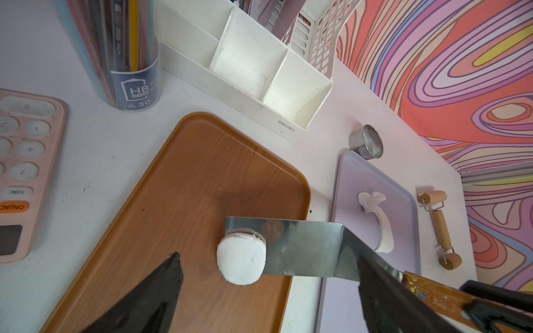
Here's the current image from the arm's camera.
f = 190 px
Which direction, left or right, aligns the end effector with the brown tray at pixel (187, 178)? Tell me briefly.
Easy: left.
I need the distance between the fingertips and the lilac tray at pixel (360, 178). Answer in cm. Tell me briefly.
36.5 centimetres from the fingertips.
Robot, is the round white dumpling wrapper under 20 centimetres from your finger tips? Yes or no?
yes
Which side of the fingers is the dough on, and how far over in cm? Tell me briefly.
Just about 24.9 centimetres to the right.
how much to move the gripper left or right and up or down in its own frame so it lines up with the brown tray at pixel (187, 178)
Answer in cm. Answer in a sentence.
The gripper should go 10.0 centimetres to the left and 3.2 centimetres down.
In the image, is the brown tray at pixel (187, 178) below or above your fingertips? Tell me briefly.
The brown tray at pixel (187, 178) appears above the fingertips in the image.
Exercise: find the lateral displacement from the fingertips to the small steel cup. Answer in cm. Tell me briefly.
Something like 20.7 centimetres to the right.
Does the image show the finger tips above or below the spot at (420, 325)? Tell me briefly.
In the image, the finger tips are above the spot at (420, 325).
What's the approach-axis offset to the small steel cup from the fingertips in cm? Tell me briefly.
The small steel cup is 30.4 centimetres ahead.
